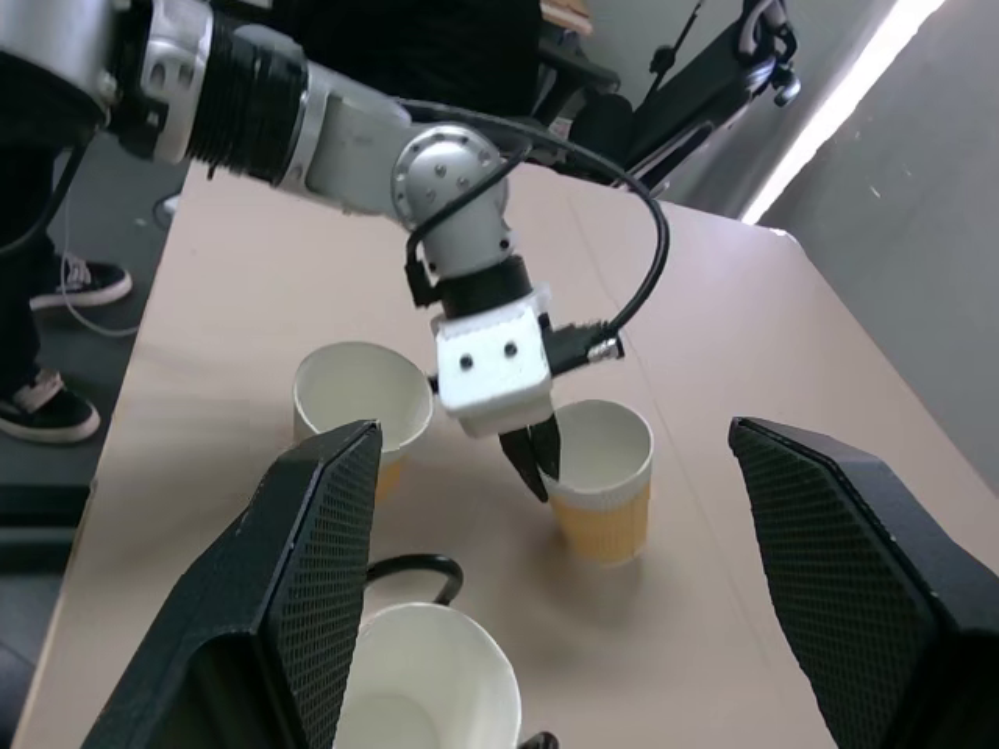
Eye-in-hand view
Find the true width of the tan paper cup @ 598,495. A rough figure will do.
=> Roughly 6 centimetres
How long is the tan paper cup @ 598,495, as best you can tell? A rough figure will do.
=> Roughly 10 centimetres
